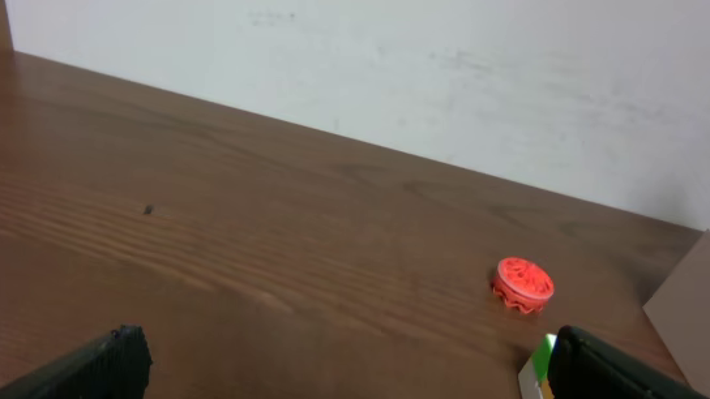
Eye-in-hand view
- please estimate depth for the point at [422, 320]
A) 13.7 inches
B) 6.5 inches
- A
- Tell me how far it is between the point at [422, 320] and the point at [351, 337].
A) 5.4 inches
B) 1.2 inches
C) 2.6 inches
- C
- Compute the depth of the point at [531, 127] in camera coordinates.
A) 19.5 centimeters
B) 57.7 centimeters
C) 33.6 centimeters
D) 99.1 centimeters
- B
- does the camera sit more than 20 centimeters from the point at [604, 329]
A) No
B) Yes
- B
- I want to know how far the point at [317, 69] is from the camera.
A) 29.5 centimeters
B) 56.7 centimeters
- B
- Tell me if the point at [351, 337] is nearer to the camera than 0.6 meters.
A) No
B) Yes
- B
